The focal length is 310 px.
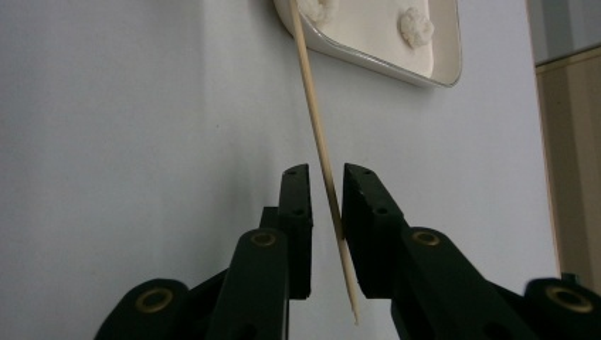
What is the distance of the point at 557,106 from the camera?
118.3cm

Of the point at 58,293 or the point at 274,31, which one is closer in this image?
the point at 58,293

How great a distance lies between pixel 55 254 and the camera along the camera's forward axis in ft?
0.276

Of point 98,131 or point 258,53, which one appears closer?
point 98,131

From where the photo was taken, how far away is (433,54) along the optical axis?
0.219 meters

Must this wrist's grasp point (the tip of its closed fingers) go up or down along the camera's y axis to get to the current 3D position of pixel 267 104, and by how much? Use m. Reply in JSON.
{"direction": "up", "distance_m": 0.035}

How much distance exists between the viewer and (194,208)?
109 mm

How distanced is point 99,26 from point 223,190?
0.067m

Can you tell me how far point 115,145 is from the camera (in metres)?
0.096

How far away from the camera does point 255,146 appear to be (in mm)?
127

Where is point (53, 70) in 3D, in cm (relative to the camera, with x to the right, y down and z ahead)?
(-7.2, -2.9, 8.9)

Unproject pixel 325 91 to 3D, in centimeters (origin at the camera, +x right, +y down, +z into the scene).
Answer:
(1.3, -3.9, 15.5)

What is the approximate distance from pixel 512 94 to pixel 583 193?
1.146 m

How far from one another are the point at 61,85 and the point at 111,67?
1.5 centimetres

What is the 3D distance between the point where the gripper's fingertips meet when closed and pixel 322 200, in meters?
0.033

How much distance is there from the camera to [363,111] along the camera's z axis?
171 mm

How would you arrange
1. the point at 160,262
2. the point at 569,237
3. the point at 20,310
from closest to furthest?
1. the point at 20,310
2. the point at 160,262
3. the point at 569,237

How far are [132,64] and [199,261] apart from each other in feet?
0.231

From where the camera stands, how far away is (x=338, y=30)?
16.1cm

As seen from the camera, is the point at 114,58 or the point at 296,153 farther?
the point at 296,153

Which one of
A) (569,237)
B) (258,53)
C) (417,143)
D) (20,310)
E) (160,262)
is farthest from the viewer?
(569,237)

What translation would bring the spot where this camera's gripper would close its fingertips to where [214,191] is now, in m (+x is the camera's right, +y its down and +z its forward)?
(-0.040, 0.002, 0.002)

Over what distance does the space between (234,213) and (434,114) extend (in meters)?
0.167

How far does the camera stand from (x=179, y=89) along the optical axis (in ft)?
0.362

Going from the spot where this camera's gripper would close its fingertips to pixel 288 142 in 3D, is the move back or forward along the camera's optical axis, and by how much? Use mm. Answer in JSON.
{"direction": "forward", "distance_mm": 25}

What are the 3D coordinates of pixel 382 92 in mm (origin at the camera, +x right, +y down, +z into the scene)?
(49, -46, 184)

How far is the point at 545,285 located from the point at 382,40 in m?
0.163
